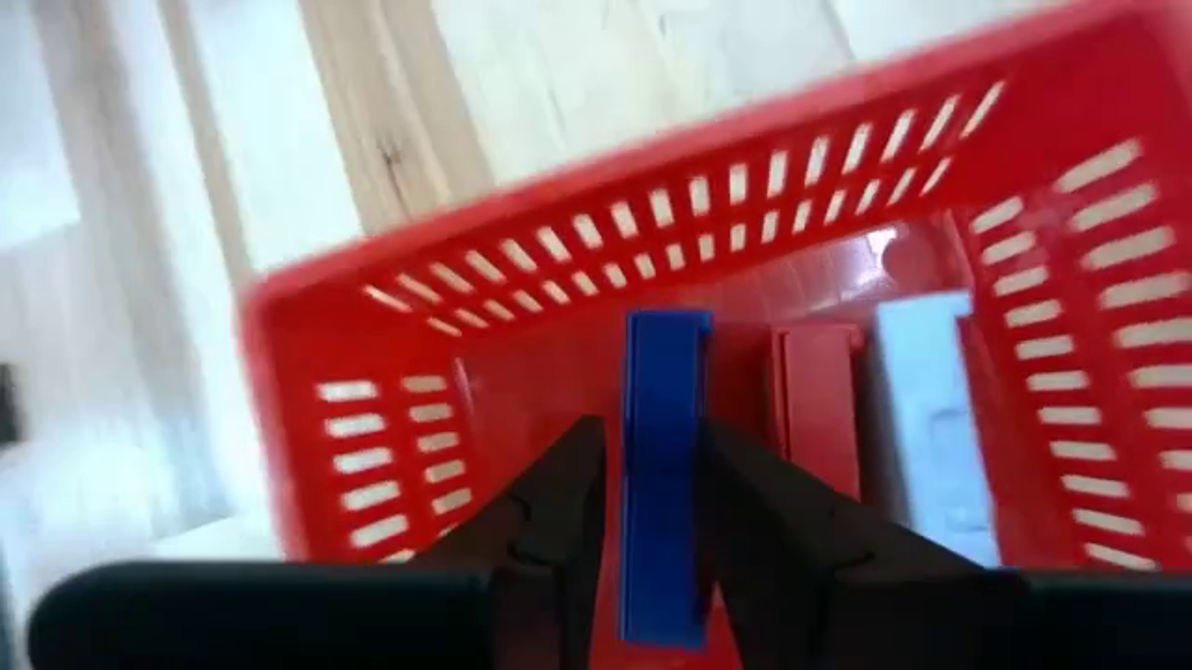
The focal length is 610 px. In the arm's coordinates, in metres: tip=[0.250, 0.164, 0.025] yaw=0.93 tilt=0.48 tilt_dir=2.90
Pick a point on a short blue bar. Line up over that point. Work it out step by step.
Short blue bar: pixel (665, 402)
Spot straight below the gripper: (655, 441)
Gap right in the picture ≈ 0.002 m
Gap up in the picture ≈ 0.007 m
Picture right, in the arm's axes = (cos(yaw), sin(yaw)) = (cos(0.93), sin(0.93)) = (0.598, 0.802)
Picture up, in the arm's axes = (-sin(yaw), cos(yaw)) = (-0.802, 0.598)
Move = gap right × picture right + gap up × picture up = 0.002 × (0.598, 0.802) + 0.007 × (-0.802, 0.598) = (-0.004, 0.006) m
Target = tip + move = (0.250, 0.164) + (-0.004, 0.006) = (0.246, 0.170) m
Distance to move = √((-0.004)² + 0.006²) = 0.007 m
Lined up before the move (within 0.02 m)? 0.007 < 0.02, so yes
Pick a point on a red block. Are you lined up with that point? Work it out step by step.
Red block: pixel (816, 402)
Spot straight below the gripper: (655, 441)
Gap right in the picture ≈ 0.029 m
Gap up in the picture ≈ 0.007 m
Picture right, in the arm's axes = (cos(yaw), sin(yaw)) = (cos(0.93), sin(0.93)) = (0.598, 0.802)
Picture up, in the arm's axes = (-sin(yaw), cos(yaw)) = (-0.802, 0.598)
Move = gap right × picture right + gap up × picture up = 0.029 × (0.598, 0.802) + 0.007 × (-0.802, 0.598) = (0.012, 0.027) m
Target = tip + move = (0.250, 0.164) + (0.012, 0.027) = (0.262, 0.191) m
Distance to move = √(0.012² + 0.027²) = 0.030 m
Lined up (within 0.02 m)? 0.030 ≥ 0.02, so no
